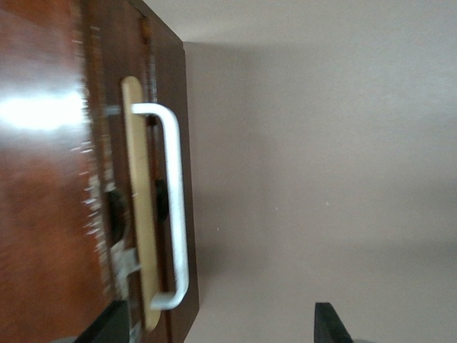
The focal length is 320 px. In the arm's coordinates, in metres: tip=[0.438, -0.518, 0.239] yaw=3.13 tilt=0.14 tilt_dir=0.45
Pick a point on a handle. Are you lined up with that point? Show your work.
Handle: at (173, 205)
Spot straight below the gripper: (257, 219)
Error right in the picture ≈ -0.056 m
Error up in the picture ≈ 0.045 m
Picture right, in the arm's axes = (cos(yaw), sin(yaw)) = (cos(3.13), sin(3.13)) = (-1.000, 0.012)
Picture up, in the arm's axes = (-sin(yaw), cos(yaw)) = (-0.012, -1.000)
Move = error right × picture right + error up × picture up = -0.056 × (-1.000, 0.012) + 0.045 × (-0.012, -1.000) = (0.055, -0.046) m
New position = tip + move = (0.438, -0.518) + (0.055, -0.046) = (0.493, -0.564) m
Distance to move = √(0.055² + (-0.046)²) = 0.072 m
Lined up (within 0.02 m)? 0.072 ≥ 0.02, so no
